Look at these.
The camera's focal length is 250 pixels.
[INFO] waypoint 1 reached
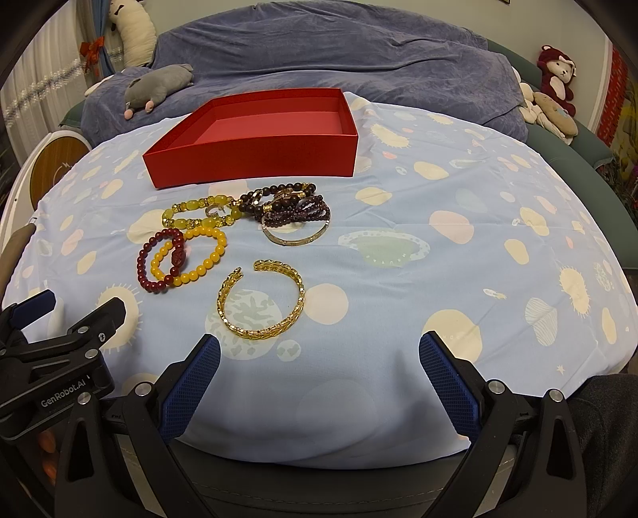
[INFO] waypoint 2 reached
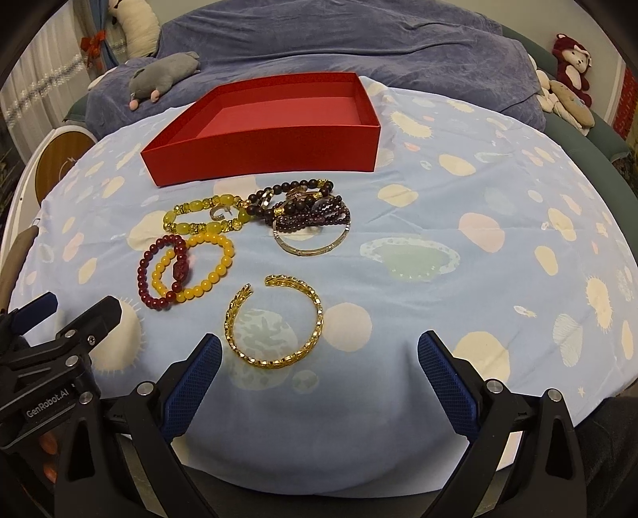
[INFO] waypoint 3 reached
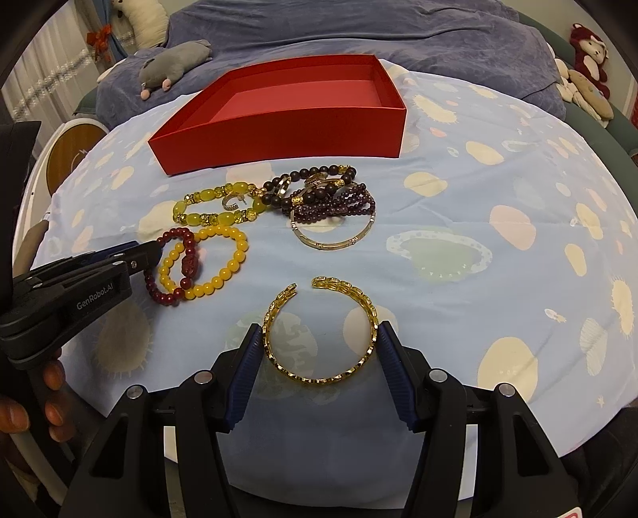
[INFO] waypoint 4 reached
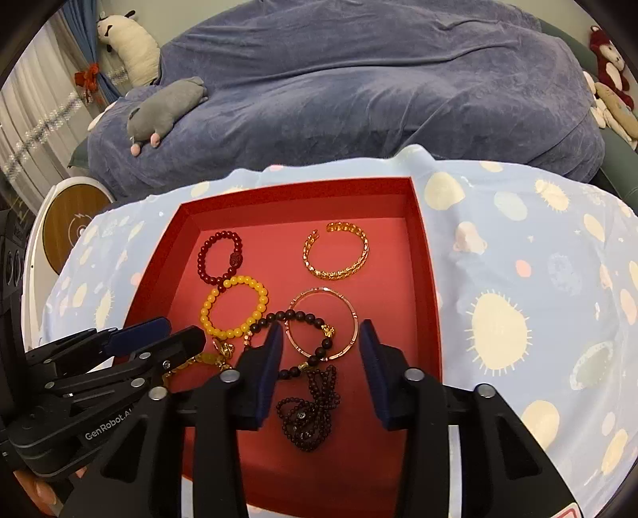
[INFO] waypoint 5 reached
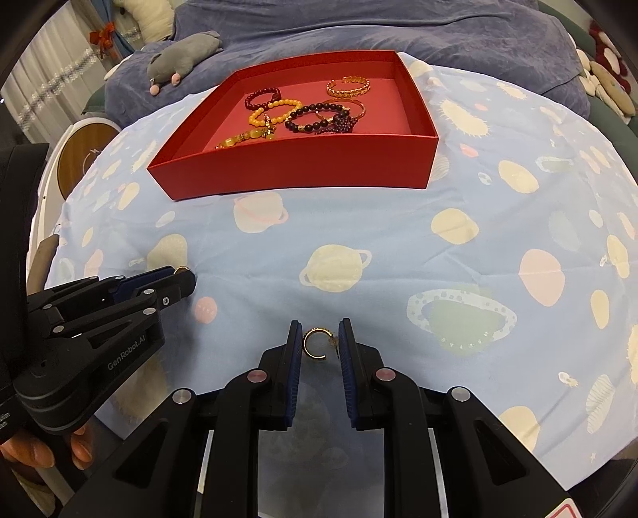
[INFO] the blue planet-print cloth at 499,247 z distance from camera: 0.139 m
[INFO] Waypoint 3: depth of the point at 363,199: 0.160 m
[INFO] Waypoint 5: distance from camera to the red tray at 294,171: 0.172 m
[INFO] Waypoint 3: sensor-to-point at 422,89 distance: 0.279 m
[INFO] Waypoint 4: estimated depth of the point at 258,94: 0.739 m
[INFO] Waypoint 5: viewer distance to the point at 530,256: 0.131 m
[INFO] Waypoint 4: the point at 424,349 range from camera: 0.143 m
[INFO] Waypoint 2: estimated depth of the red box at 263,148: 0.197 m
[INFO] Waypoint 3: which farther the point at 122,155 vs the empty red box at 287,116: The point at 122,155
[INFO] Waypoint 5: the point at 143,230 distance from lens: 0.209 m
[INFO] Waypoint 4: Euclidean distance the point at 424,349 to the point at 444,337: 0.028 m
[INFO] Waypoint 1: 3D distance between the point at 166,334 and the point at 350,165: 0.223 m
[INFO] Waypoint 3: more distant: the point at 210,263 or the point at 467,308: The point at 210,263
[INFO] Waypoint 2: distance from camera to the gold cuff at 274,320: 0.143 m
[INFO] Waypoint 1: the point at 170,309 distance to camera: 0.153 m
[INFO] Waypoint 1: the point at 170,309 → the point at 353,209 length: 0.172 m
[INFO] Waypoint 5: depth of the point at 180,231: 0.194 m
